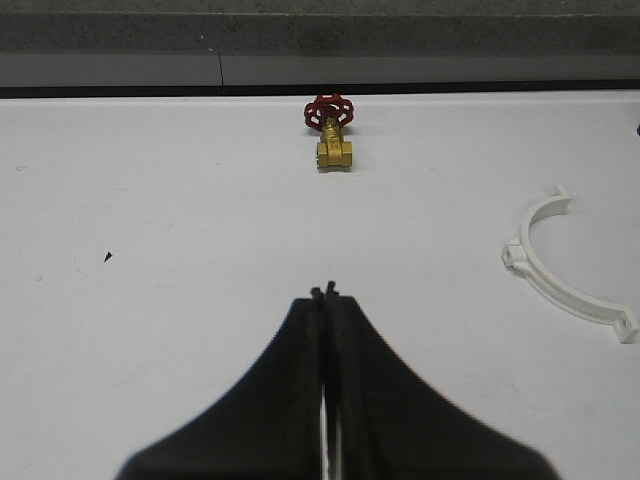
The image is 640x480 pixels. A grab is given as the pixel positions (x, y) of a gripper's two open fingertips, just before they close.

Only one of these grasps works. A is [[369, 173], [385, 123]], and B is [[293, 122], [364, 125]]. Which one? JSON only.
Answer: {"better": "B", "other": "misses"}

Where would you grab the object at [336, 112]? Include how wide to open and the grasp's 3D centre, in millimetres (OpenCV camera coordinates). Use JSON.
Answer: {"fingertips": [[311, 137], [352, 139]], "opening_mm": 42, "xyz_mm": [12, -81, 500]}

